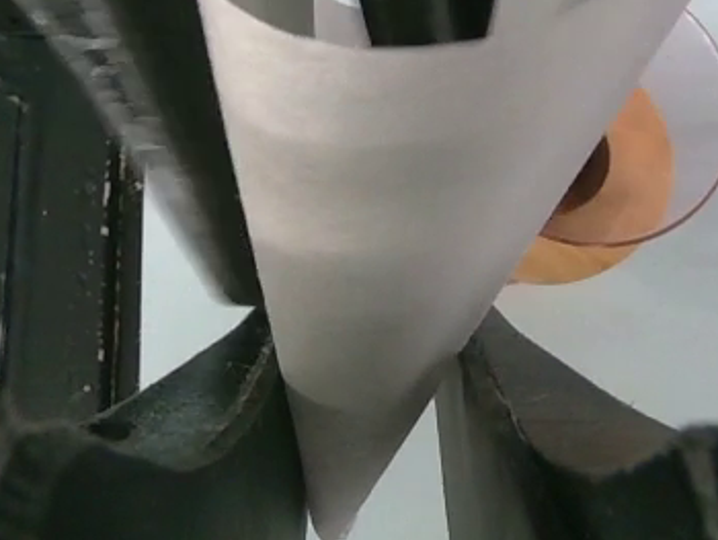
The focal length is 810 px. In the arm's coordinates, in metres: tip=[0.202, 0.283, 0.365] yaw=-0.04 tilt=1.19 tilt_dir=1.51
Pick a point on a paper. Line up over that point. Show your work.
Paper: at (401, 171)
Where the gripper would land: (373, 282)
Offset right in the picture ~ -0.001 m
Offset up in the picture ~ -0.006 m, ignoring height (the point only appears above the landing spot because of the viewpoint)
Picture right, in the arm's axes = (cos(yaw), sin(yaw)) = (cos(-0.04), sin(-0.04)) = (0.999, -0.040)
Picture up, in the arm's axes = (-sin(yaw), cos(yaw)) = (0.040, 0.999)
Move = offset right * picture right + offset up * picture up = -0.001 * (0.999, -0.040) + (-0.006) * (0.040, 0.999) = (-0.001, -0.006) m
Target = tip + move = (0.202, 0.283) + (-0.001, -0.006) = (0.201, 0.277) m
Distance to move = sqrt((-0.001)**2 + (-0.006)**2) = 0.006 m
Lined up to begin with (within 0.02 m)? 0.006 < 0.02, so yes
